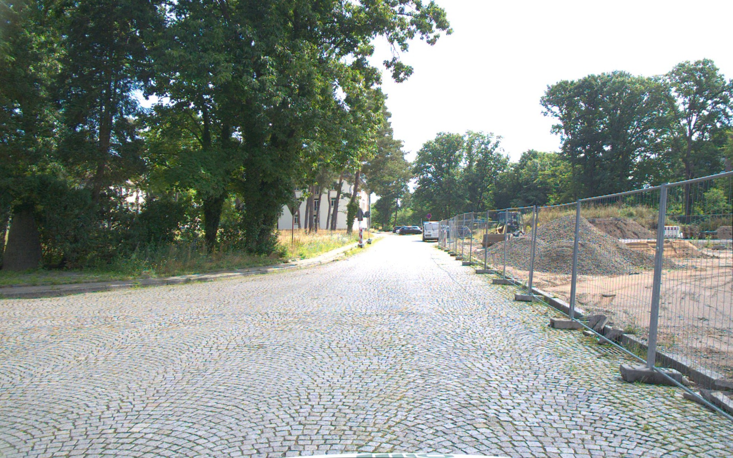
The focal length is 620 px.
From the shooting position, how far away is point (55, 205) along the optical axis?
21232mm

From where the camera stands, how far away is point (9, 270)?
72.1 feet

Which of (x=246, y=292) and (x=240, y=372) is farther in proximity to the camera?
(x=246, y=292)

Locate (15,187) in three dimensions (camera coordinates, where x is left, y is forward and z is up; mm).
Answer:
(12247, 21155, 1246)

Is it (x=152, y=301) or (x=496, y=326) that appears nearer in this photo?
(x=496, y=326)

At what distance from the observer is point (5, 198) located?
69.5ft

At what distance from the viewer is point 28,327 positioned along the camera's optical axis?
403 inches

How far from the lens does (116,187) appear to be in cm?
2287

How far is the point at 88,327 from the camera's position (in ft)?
33.0

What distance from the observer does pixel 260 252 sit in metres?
27.2

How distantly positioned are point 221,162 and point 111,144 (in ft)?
13.5

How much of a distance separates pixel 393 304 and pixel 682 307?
6.61 metres

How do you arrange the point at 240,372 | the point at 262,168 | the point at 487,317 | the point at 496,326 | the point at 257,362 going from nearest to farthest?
the point at 240,372
the point at 257,362
the point at 496,326
the point at 487,317
the point at 262,168

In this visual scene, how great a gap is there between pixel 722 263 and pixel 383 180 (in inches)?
1943

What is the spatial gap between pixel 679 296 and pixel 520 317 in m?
7.49

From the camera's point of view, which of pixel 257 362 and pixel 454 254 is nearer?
pixel 257 362

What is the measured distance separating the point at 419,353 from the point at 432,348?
0.36 meters

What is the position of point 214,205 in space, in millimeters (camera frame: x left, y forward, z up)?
(7184, 27967, 849)

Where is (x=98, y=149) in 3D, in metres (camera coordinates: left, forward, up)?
(10.19, 22.91, 2.70)

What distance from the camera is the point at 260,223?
27.2 metres

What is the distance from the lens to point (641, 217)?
203 ft

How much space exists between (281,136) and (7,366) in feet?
57.8

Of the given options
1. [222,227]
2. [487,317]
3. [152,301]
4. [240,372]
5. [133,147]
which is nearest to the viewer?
[240,372]
